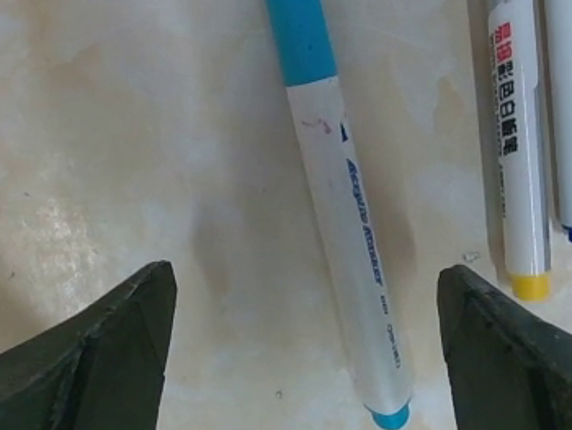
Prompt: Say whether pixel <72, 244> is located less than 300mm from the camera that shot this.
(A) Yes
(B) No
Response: A

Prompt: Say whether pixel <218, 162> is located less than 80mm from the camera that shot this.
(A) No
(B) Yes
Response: A

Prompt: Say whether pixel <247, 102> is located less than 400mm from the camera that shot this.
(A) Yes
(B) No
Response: A

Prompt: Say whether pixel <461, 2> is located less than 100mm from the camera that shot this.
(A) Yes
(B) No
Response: B

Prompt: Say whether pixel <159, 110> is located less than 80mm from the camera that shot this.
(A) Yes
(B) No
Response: B

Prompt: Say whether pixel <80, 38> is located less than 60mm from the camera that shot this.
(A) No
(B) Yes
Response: A

